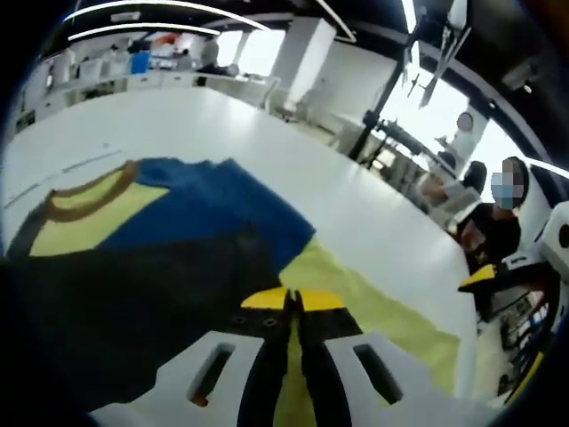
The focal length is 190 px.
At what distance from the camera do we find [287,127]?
19.38 inches

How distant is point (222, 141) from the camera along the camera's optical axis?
0.282 metres

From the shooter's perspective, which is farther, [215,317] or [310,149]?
[310,149]

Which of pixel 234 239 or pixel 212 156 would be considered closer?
pixel 234 239

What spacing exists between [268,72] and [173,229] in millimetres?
5135

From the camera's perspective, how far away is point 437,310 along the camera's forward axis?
15.1 centimetres

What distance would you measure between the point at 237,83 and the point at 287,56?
203.4 centimetres

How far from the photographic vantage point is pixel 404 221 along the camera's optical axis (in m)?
0.299

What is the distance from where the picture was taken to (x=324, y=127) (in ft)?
14.045

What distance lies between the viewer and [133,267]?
0.291 feet

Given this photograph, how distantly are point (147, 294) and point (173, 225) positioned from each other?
2.39 inches

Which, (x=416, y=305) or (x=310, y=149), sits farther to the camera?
(x=310, y=149)

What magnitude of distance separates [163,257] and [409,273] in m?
0.251

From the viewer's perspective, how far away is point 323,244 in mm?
180

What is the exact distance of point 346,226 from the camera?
0.219m

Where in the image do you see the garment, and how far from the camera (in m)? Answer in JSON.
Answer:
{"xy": [151, 257], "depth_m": 0.101}

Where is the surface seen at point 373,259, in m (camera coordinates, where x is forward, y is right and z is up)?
(0.189, 0.090, -0.055)

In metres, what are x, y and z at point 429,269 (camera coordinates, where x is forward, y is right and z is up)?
(0.210, 0.201, -0.087)
